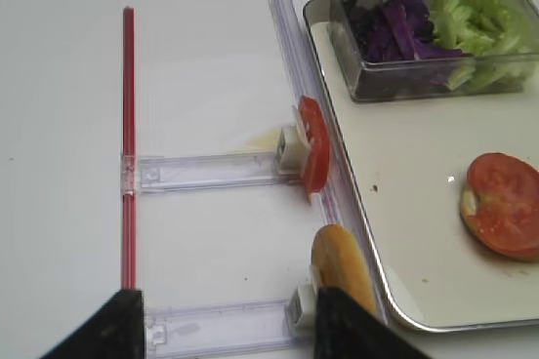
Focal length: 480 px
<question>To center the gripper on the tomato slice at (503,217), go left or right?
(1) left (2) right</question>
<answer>(2) right</answer>
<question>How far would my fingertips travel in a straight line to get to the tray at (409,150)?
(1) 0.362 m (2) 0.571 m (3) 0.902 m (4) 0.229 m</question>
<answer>(1) 0.362 m</answer>
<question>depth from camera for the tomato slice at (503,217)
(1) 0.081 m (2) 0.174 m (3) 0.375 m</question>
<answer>(3) 0.375 m</answer>
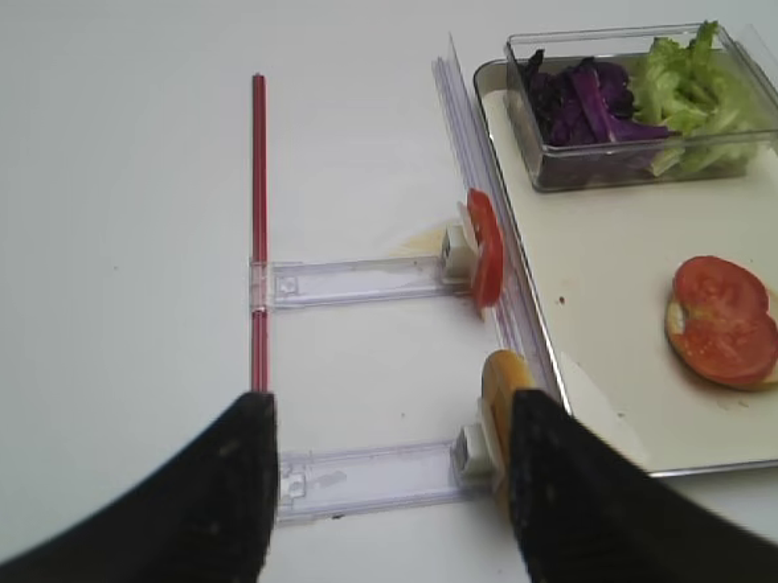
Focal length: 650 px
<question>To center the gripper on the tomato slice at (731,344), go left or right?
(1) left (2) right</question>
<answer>(2) right</answer>
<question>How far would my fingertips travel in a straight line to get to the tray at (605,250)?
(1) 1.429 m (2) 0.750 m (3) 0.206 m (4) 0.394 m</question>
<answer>(4) 0.394 m</answer>
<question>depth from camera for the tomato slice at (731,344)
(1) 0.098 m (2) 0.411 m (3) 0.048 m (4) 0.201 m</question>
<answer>(2) 0.411 m</answer>
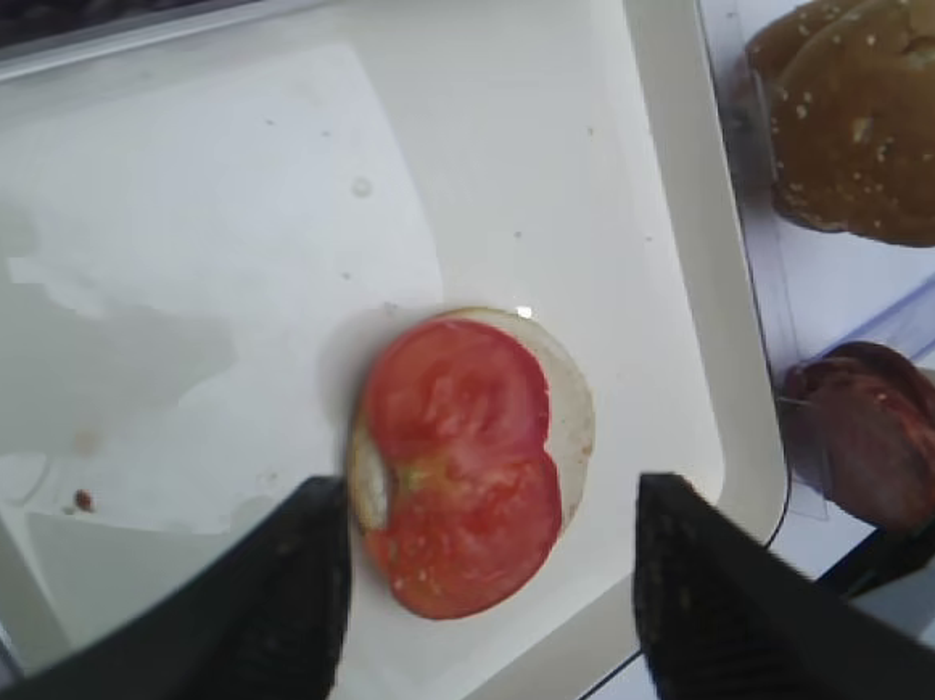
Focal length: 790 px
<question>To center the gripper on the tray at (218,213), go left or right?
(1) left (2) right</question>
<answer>(1) left</answer>
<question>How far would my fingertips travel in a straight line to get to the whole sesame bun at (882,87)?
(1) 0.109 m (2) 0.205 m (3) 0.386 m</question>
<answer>(2) 0.205 m</answer>
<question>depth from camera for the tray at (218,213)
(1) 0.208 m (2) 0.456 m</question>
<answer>(1) 0.208 m</answer>
